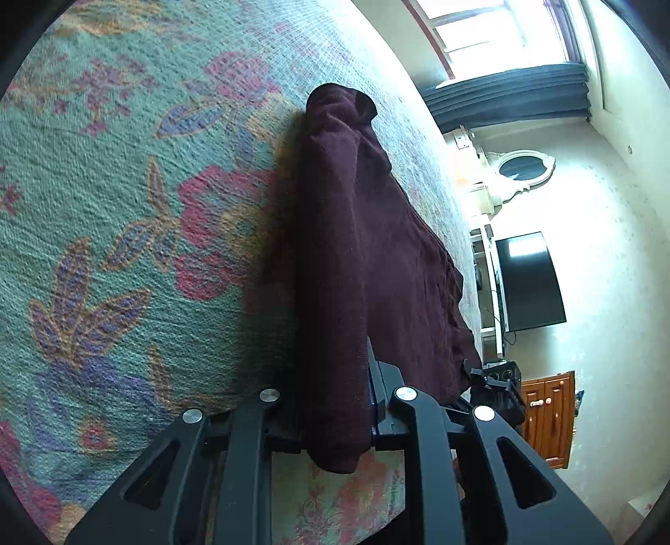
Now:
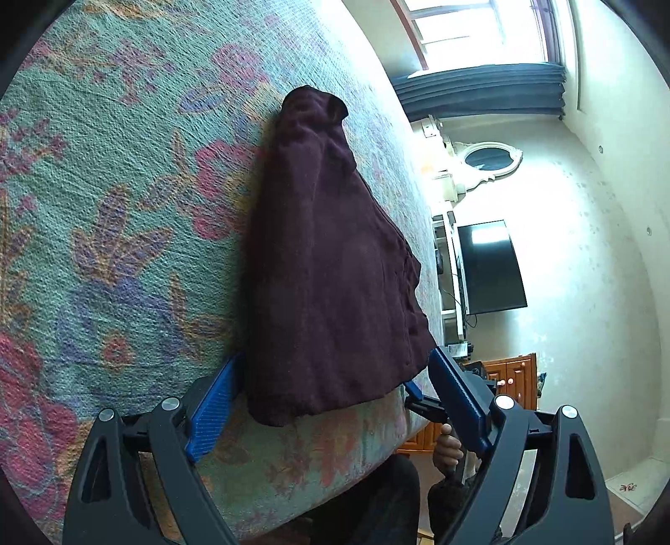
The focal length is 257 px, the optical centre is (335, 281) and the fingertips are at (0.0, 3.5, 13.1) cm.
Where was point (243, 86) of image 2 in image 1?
[247, 97]
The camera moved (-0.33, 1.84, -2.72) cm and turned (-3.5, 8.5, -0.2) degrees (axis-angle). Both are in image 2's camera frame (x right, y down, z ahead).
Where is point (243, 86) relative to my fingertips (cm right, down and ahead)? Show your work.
Same point in image 1: (247, 97)
Lens distortion: too large to triangulate
Depth ≈ 11.7 cm
Right of the camera ≈ -5.7 cm
Down from the camera ≈ -12.1 cm
From the fingertips = (right, down, depth) − fingertips = (-5.7, -12.1, 11.7) − (0.0, 3.5, 13.1) = (-5.7, -15.6, -1.4) cm
Between the fingers? no
